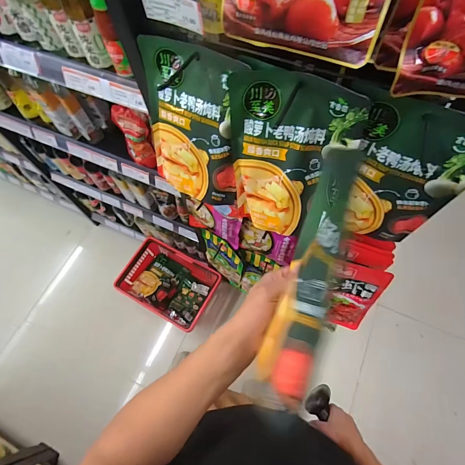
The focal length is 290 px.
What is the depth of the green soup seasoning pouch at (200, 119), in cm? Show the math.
Opposite edges: (195, 44), (195, 199)
Actual size ≈ 26.2 cm
Size in the image = 199 − 44 = 155 px
Depth = focal length × actual size ÷ size in the image = 290 × 26.2 ÷ 155 = 49.0 cm
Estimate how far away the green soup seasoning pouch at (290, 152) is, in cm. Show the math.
Opposite edges: (291, 71), (291, 236)
Actual size ≈ 25.1 cm
Size in the image = 236 − 71 = 165 px
Depth = focal length × actual size ÷ size in the image = 290 × 25.1 ÷ 165 = 44.1 cm
